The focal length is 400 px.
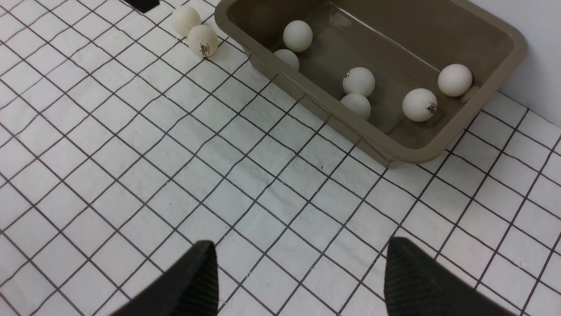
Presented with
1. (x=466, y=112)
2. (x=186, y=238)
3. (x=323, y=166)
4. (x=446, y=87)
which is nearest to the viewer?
(x=466, y=112)

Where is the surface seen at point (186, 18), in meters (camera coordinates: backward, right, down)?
(-0.551, -0.142, -0.202)

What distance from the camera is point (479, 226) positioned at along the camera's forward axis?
0.444 metres

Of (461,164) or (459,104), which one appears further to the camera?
(459,104)

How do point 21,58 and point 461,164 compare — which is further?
point 21,58

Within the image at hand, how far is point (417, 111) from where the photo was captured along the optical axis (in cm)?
47.8

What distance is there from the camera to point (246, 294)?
0.408 metres

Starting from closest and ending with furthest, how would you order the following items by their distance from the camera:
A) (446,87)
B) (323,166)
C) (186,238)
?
(186,238) → (323,166) → (446,87)

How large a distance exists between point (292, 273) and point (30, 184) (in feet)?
1.038

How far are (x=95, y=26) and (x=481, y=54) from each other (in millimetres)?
518

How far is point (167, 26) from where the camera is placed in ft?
1.864

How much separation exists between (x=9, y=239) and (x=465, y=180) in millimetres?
512

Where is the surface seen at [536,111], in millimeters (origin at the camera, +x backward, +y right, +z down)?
(-513, 318, -69)

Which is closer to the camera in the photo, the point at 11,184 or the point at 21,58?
the point at 11,184

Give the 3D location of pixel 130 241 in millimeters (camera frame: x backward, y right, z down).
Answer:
(-431, -171, 82)

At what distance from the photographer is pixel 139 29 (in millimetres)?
564

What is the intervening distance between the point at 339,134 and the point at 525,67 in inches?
9.32

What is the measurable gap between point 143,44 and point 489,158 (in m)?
0.476

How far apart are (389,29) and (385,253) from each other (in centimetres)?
31.3

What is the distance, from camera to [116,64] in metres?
0.536

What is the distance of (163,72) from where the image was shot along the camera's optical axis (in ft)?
1.744

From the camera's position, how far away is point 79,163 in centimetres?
47.1

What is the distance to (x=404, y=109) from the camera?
1.612 feet
